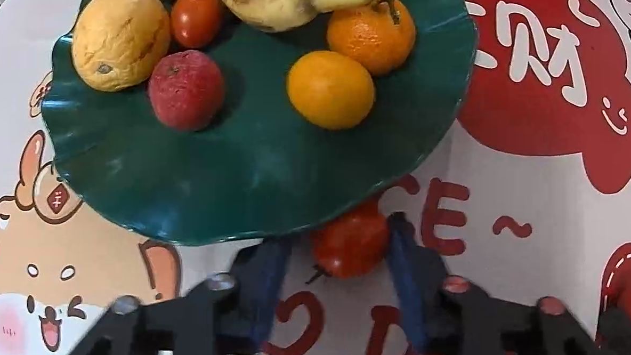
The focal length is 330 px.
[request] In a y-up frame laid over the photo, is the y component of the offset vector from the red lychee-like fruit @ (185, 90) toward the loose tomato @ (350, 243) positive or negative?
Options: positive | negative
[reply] negative
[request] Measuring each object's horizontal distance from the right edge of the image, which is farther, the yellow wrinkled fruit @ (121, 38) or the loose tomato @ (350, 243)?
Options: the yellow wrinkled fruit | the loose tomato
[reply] the yellow wrinkled fruit
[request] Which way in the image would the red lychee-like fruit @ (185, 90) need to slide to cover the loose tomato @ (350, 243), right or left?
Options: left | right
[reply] right
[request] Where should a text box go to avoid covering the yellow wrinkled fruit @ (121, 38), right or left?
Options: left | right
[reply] right
